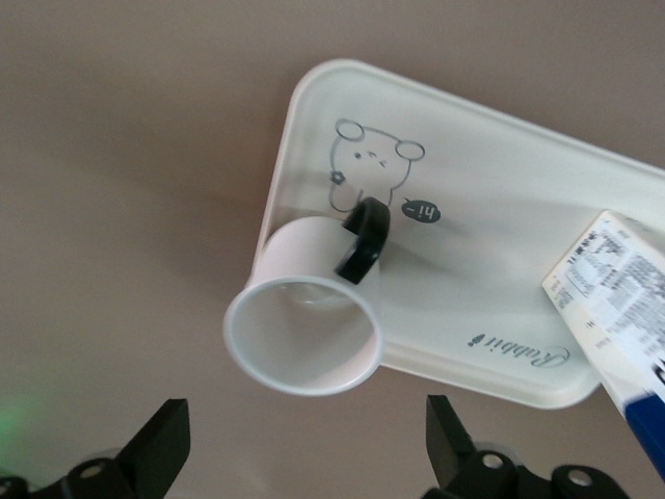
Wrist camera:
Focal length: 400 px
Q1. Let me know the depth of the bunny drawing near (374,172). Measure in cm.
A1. About 27.1 centimetres

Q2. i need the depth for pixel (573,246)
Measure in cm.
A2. About 28.7 centimetres

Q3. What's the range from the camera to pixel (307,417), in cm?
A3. About 41.0 centimetres

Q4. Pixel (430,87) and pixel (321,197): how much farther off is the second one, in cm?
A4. About 4.2 centimetres

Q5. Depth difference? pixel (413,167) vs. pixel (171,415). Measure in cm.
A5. About 13.2 centimetres

